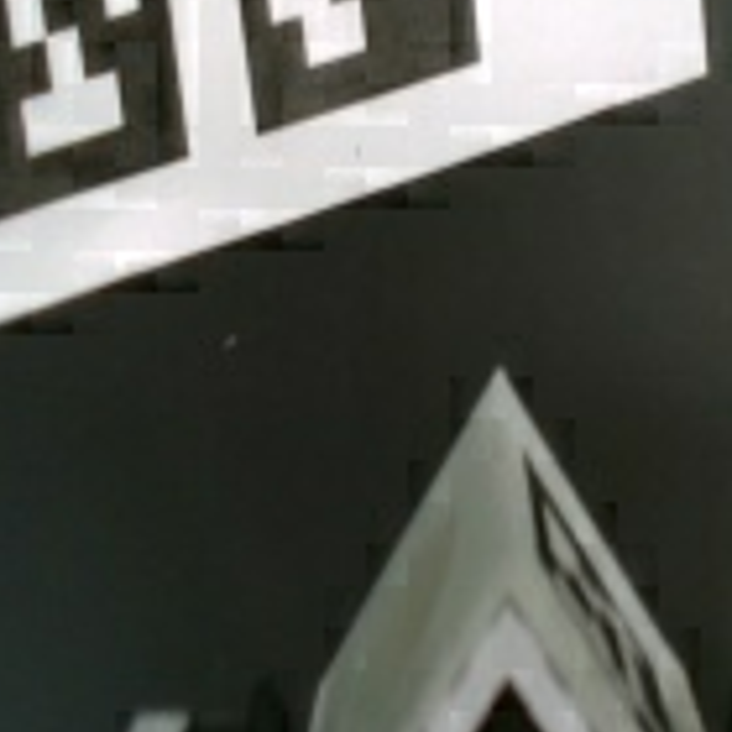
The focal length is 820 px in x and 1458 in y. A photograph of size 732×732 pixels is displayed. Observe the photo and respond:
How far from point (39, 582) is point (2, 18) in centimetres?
6.4

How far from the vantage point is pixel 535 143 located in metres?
0.176

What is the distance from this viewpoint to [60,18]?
170 millimetres

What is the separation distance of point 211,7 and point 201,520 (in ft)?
0.196

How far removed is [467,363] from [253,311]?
0.151 feet

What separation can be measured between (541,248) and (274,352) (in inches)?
2.32

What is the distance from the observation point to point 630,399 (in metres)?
0.182

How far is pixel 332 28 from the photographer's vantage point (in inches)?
6.76

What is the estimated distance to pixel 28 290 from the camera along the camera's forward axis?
174 mm

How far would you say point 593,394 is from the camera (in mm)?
181

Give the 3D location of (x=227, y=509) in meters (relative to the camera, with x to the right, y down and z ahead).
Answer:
(-0.029, 0.017, 0.180)

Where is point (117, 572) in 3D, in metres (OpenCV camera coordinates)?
(-0.051, 0.024, 0.180)

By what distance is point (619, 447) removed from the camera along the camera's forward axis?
18.3cm

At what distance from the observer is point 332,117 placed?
6.83 inches

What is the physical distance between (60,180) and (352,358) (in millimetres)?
61

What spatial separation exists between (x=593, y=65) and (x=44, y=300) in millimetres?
117

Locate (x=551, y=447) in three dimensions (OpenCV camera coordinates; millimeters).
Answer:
(42, 10, 182)

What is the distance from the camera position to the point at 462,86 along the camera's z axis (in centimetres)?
17.4
